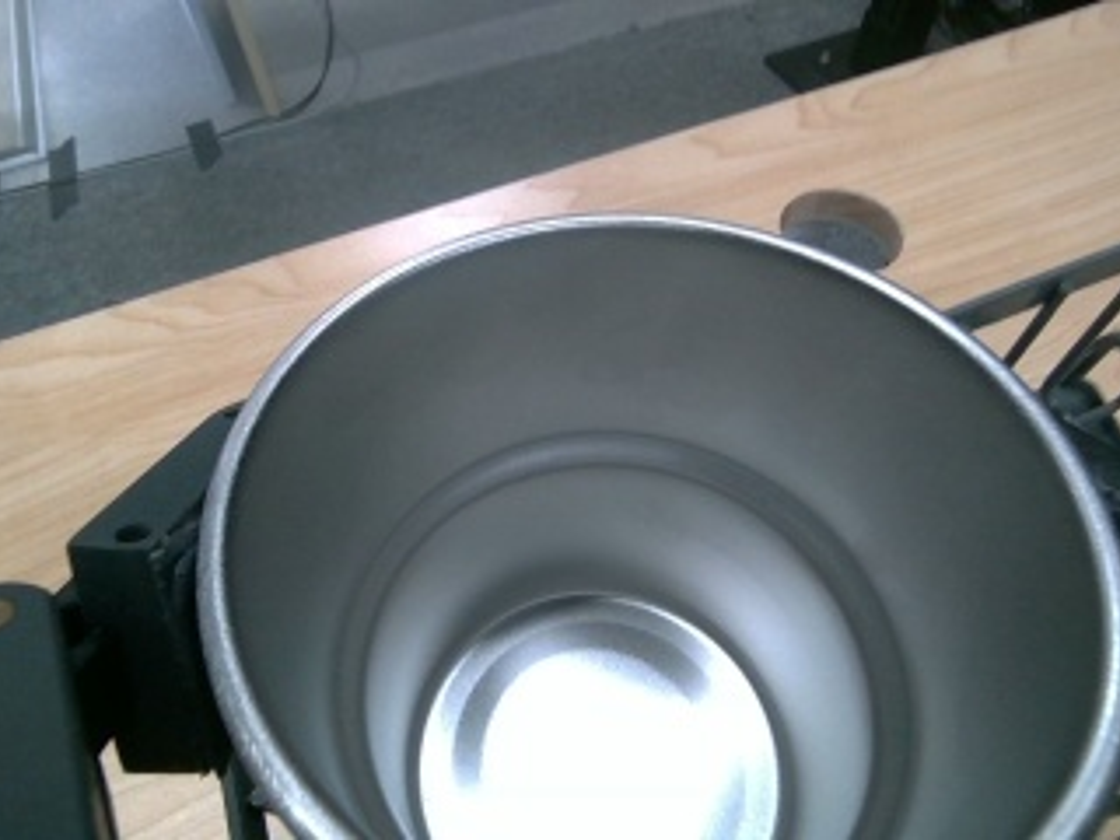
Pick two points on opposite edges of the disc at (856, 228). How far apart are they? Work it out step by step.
Physical size ≈ 4.7 cm
Edge pixels: (792, 204), (900, 246)
Apparent size = √((900 - 792)² + (246 - 204)²) = 116 px
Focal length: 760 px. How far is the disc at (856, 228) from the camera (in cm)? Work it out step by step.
Depth = focal length × physical size / apparent size = 760 × 4.7 / 116 = 30.8 cm
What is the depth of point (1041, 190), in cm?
32.0
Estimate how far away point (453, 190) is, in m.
1.307
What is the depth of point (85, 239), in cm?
129.6
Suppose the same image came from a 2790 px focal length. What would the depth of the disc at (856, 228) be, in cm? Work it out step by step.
Depth = focal length × physical size / apparent size = 2790 × 4.7 / 116 = 113.0 cm
